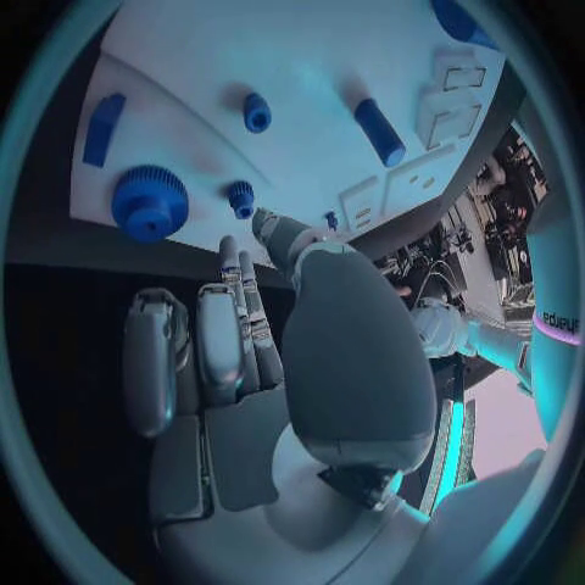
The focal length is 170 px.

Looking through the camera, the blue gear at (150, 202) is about 8.3 cm away.
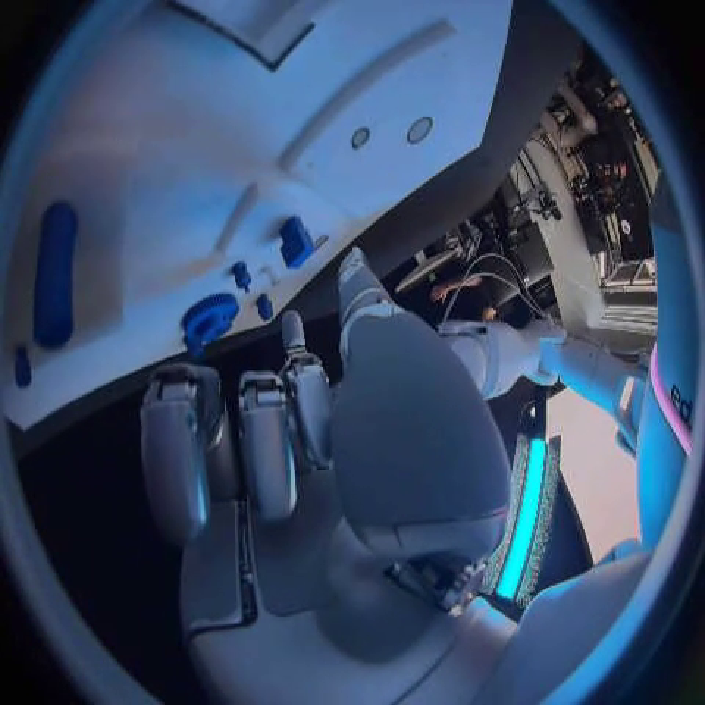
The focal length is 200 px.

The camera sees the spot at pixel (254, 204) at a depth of 9.8 cm.
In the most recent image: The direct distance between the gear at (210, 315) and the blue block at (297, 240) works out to 10.6 cm.
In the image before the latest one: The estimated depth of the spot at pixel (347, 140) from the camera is 10.3 cm.
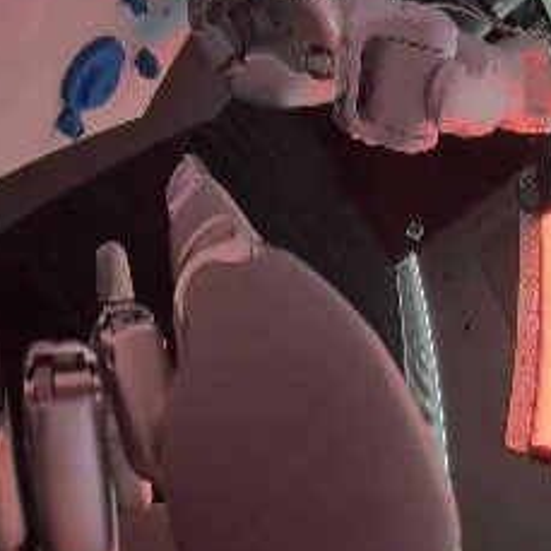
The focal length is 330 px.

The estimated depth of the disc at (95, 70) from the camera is 21.3 cm.
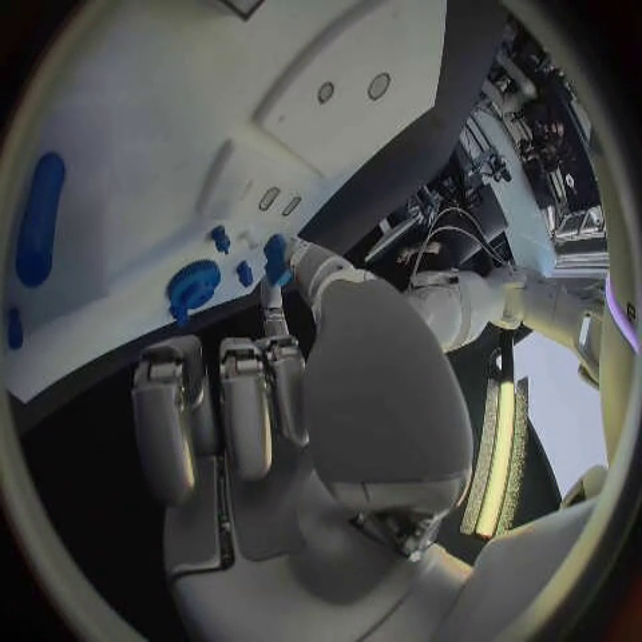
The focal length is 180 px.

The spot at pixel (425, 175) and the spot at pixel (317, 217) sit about 36.5 cm from each other.
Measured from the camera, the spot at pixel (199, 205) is 10.5 cm away.
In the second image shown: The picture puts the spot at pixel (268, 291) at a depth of 23.5 cm.
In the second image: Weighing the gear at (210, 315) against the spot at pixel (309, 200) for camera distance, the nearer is the spot at pixel (309, 200).
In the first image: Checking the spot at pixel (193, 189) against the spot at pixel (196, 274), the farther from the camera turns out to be the spot at pixel (196, 274).
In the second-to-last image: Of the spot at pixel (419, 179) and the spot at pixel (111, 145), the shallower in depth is the spot at pixel (111, 145).
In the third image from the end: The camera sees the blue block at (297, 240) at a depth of 13.4 cm.
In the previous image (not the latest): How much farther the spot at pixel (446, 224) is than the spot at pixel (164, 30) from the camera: 228.5 cm.
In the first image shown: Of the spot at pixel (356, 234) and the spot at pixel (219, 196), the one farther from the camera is the spot at pixel (356, 234).
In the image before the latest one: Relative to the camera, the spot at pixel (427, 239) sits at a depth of 261.5 cm.
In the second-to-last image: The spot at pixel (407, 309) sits 231.5 cm from the camera.
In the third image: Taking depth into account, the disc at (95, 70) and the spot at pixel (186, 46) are 18.0 cm apart.
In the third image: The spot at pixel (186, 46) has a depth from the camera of 36.2 cm.
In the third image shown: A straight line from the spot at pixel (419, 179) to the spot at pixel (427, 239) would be 39.4 cm long.
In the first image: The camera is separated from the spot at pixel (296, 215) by 19.5 cm.
